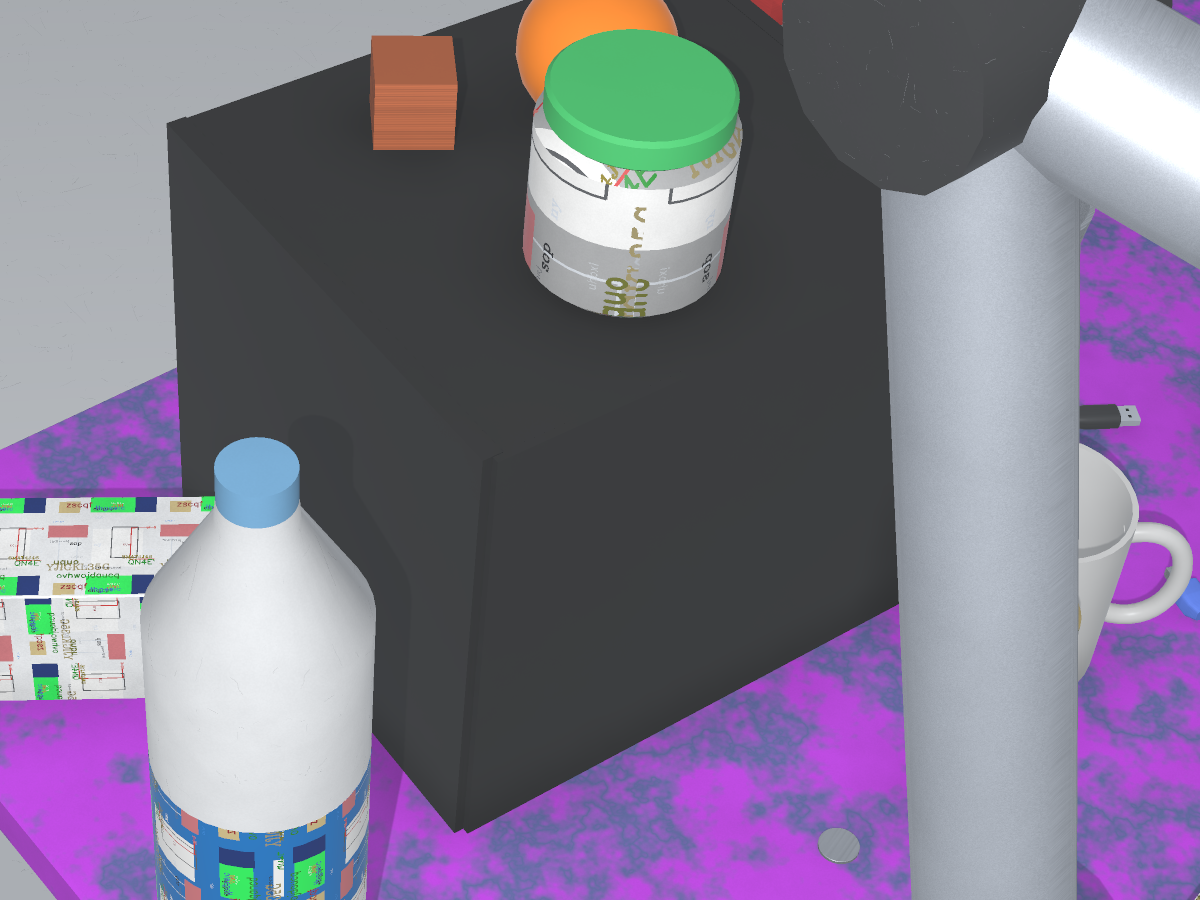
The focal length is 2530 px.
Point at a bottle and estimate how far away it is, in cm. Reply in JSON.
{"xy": [259, 697], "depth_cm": 91.9}
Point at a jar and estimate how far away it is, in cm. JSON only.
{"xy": [632, 173], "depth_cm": 101.2}
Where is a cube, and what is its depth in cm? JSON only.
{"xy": [413, 92], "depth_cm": 111.4}
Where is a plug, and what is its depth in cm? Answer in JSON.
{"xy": [1107, 416], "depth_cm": 139.9}
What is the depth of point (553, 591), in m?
1.086
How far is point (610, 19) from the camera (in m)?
1.111
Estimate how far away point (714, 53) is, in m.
1.209
